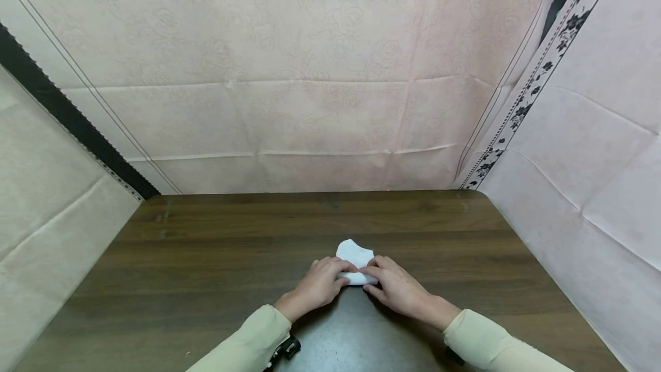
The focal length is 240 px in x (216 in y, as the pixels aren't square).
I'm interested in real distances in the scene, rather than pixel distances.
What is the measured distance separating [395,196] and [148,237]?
2.164 feet

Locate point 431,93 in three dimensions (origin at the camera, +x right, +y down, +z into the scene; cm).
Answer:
(21.0, -21.7, 52.1)

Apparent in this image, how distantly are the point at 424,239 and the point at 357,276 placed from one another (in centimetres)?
21.8

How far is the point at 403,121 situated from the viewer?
0.55 meters

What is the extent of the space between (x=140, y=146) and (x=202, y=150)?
5.14 inches

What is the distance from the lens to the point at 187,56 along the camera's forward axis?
42.4cm

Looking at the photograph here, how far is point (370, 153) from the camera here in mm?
617

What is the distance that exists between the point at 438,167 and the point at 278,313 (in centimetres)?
56.3

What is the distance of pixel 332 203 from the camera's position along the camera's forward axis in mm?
702

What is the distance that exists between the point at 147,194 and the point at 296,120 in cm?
50.2

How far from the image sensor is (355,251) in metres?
0.54

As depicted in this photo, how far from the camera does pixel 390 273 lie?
438 millimetres

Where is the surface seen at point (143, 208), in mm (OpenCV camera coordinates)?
(-517, 68, 672)

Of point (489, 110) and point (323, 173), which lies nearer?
point (489, 110)

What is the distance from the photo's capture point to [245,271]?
531mm

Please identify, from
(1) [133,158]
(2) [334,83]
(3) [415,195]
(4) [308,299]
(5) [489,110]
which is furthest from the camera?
(3) [415,195]

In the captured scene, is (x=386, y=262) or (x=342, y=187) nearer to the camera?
(x=386, y=262)

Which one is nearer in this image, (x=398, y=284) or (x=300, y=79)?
(x=398, y=284)

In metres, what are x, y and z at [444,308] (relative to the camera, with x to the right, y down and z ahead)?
(0.178, 0.215, 0.390)

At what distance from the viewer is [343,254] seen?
0.54 meters

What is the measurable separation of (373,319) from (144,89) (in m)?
0.64

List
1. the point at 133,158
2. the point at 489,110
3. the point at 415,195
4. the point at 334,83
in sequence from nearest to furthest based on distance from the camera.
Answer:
the point at 334,83 < the point at 489,110 < the point at 133,158 < the point at 415,195

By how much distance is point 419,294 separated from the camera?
1.341 feet
